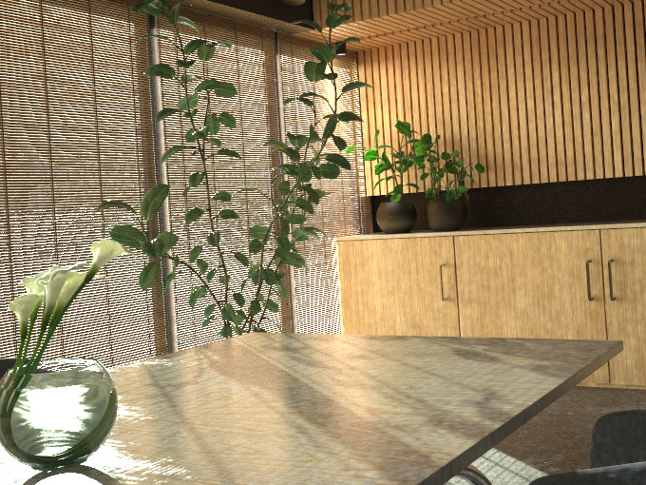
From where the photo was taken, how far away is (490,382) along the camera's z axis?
8.80ft

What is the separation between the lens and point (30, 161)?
498 centimetres

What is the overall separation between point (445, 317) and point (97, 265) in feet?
17.7

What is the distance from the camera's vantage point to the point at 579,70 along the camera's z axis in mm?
7049

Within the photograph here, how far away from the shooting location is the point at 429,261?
727 centimetres

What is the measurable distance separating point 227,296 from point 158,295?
1.54 feet

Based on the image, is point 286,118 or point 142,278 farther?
point 286,118

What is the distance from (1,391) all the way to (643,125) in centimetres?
600

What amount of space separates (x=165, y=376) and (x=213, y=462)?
123 centimetres

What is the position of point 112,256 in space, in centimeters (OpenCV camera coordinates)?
(-52, 3, 212)

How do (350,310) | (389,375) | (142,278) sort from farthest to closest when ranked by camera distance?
(350,310)
(142,278)
(389,375)

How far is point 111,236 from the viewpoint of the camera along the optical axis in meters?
5.40

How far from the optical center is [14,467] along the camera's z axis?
212 cm

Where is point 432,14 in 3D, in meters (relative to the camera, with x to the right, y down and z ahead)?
(0.90, -1.86, 6.80)

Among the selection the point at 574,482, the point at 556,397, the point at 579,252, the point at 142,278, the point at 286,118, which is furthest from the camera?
the point at 286,118

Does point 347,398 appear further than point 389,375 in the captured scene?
No

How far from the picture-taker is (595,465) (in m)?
2.58

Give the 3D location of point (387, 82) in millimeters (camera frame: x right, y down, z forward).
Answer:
(619, -1546, 8064)

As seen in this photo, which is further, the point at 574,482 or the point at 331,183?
the point at 331,183

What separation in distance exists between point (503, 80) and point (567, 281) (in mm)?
1949

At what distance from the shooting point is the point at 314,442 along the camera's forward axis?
214 centimetres

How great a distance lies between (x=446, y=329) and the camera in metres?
7.22

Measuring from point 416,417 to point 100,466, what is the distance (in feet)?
2.71
